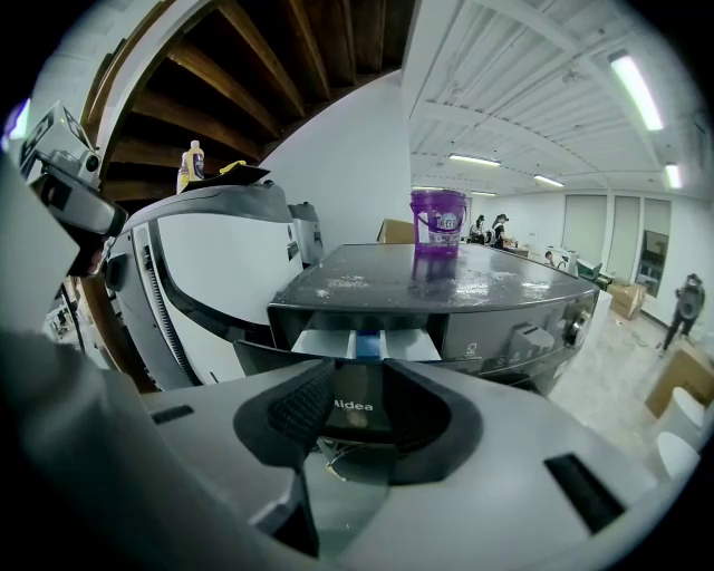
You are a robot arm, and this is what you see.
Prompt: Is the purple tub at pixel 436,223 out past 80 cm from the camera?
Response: No

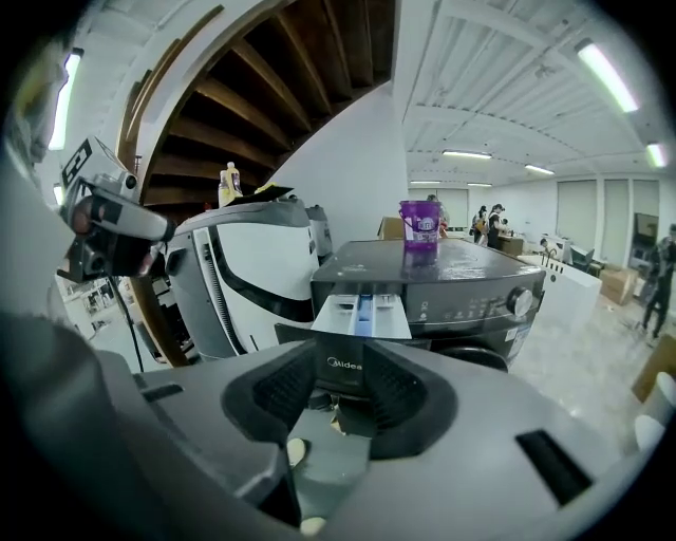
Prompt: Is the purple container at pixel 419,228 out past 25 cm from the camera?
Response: Yes

